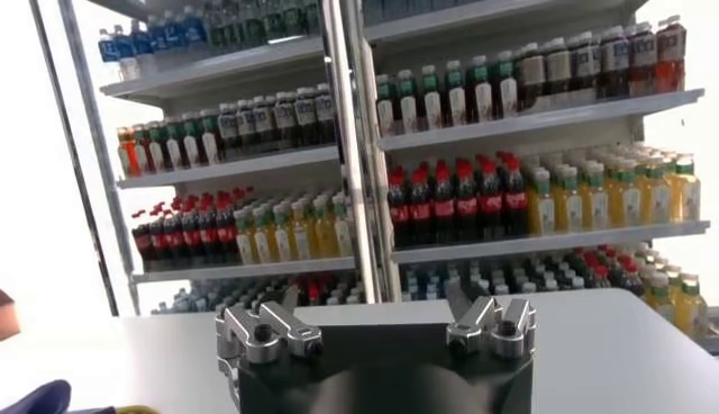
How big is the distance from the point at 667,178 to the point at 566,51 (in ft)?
1.48

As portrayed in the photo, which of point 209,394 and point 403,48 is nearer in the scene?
point 209,394

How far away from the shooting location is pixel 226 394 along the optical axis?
47.5 centimetres

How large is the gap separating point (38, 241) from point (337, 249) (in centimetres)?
215.6

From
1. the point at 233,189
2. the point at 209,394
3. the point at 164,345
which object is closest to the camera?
the point at 209,394

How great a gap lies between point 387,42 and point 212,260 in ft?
3.16

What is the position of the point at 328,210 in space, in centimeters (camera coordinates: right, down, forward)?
(-11.7, -0.2, 125.2)

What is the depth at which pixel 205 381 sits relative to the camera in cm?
50.9

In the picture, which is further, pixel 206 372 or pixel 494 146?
pixel 494 146

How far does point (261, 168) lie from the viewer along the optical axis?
49.24 inches

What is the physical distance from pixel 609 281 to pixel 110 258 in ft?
8.14

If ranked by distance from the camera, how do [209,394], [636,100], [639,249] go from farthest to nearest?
[639,249]
[636,100]
[209,394]

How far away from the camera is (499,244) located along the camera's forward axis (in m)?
1.11

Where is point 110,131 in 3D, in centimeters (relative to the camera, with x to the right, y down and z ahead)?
(-141.4, -44.9, 206.5)

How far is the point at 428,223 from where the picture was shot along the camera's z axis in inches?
46.10

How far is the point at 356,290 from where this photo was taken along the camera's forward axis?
1306 mm

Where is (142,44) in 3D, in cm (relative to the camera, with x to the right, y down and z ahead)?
(-79.1, -59.6, 131.9)

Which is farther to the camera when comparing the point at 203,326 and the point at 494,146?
the point at 494,146

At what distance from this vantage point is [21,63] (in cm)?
204.1

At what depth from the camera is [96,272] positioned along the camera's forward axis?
2.22 m

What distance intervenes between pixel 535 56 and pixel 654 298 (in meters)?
0.78

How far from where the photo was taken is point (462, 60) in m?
1.35

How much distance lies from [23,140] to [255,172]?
163.5cm
